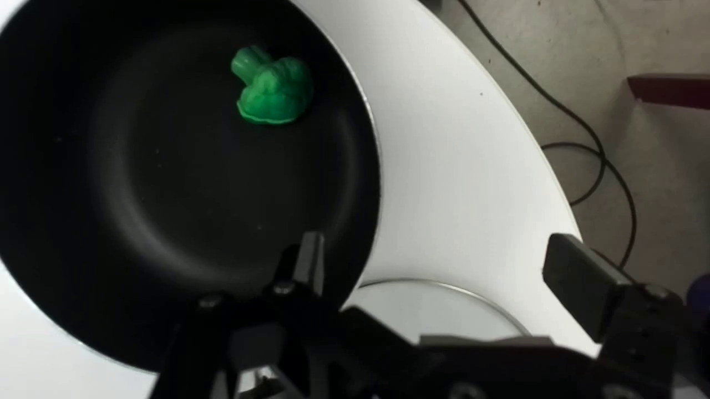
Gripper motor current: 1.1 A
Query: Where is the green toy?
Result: Inside the black pan
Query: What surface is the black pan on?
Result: A white table
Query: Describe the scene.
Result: A black pot or pan with a green broccoli-like toy inside sits on a white table with a curved edge. Dark gripper parts cover the bottom of the view, near a pale round object with a thin rim. Beyond the table, a dark cable lies on the floor.
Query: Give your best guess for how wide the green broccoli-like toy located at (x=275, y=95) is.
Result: 4.7 cm
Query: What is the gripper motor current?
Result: The gripper motor current is 1.1 A.
